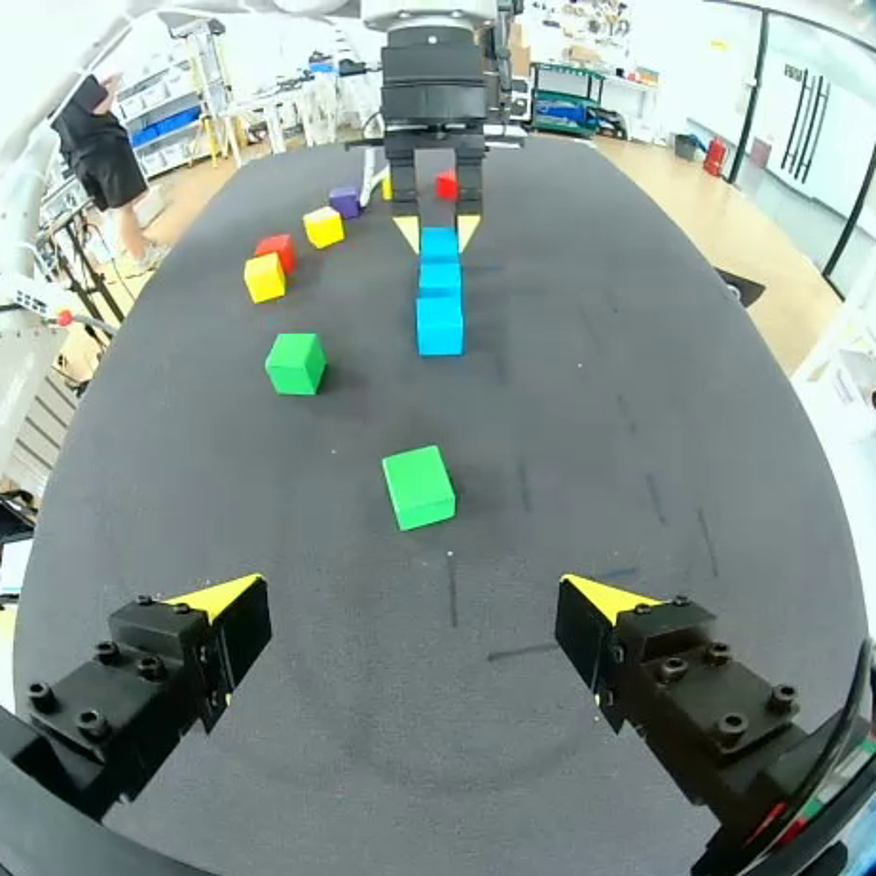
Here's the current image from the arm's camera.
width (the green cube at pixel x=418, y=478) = 2.9 centimeters
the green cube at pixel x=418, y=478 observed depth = 19.7 centimeters
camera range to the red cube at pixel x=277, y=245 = 32.6 centimeters
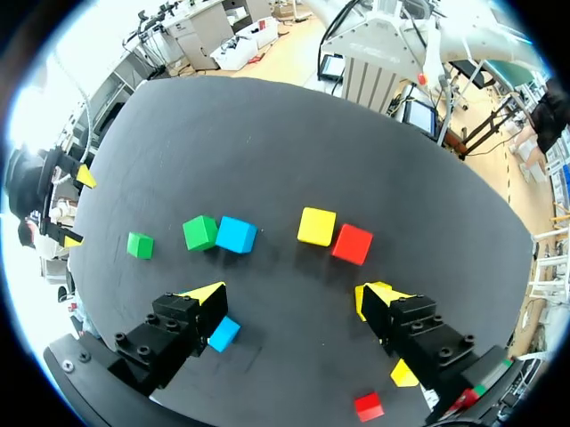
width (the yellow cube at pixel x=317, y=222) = 3.0 centimeters
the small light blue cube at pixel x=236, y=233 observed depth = 17.6 centimeters
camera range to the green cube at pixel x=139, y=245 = 19.1 centimeters
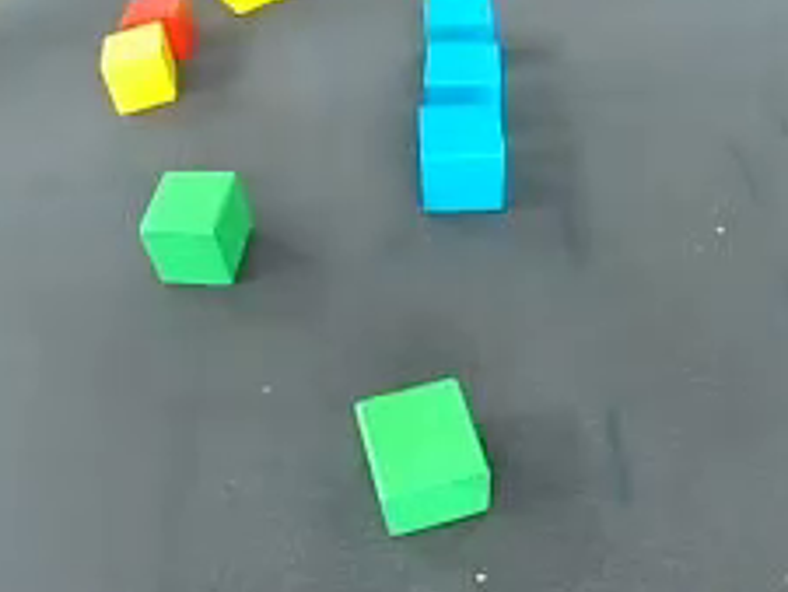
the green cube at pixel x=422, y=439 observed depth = 19.7 centimeters
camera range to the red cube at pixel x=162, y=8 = 32.6 centimeters
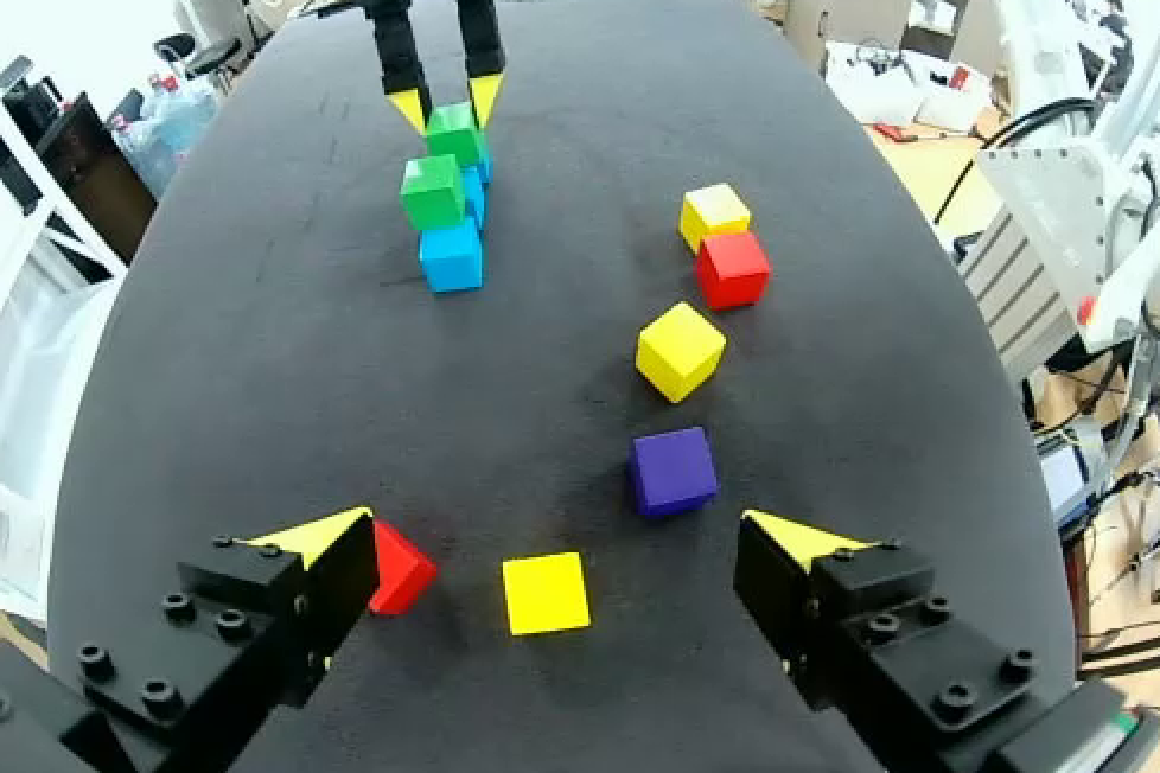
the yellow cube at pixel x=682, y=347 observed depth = 22.4 centimeters
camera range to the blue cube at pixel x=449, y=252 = 26.5 centimeters
